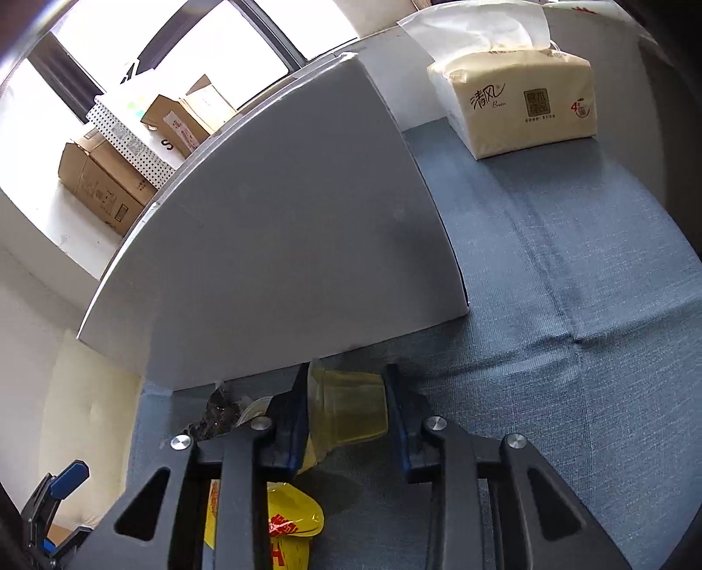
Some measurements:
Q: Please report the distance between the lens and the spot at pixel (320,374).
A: 0.111 metres.
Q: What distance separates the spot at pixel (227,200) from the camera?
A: 0.070 metres.
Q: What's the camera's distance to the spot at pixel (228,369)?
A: 0.171 metres.
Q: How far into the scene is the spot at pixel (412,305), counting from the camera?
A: 0.116 metres.
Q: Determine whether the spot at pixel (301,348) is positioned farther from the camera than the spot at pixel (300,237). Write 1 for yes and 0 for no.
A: 1
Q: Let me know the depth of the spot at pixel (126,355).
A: 0.162 metres.
